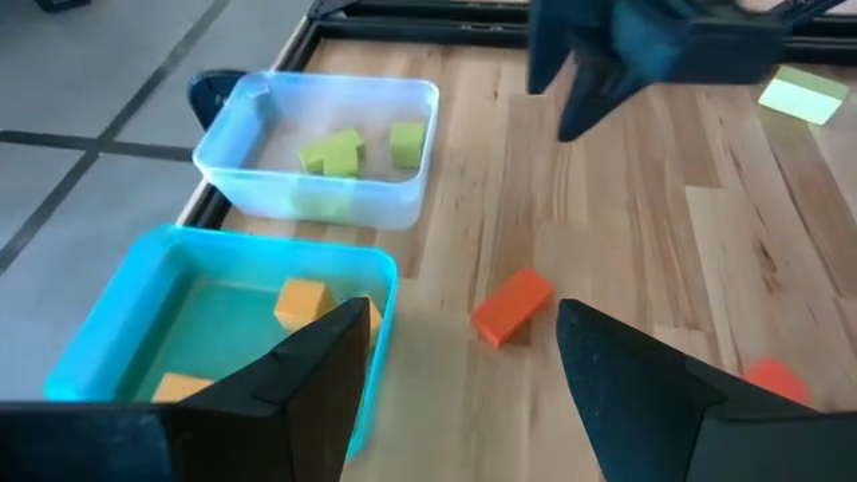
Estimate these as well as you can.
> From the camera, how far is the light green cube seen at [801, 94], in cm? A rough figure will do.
42 cm
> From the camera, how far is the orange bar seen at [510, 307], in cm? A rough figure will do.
32 cm
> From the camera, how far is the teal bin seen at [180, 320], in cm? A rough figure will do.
33 cm
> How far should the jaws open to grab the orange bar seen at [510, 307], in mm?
31 mm
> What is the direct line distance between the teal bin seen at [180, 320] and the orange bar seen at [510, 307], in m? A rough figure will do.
0.25 m
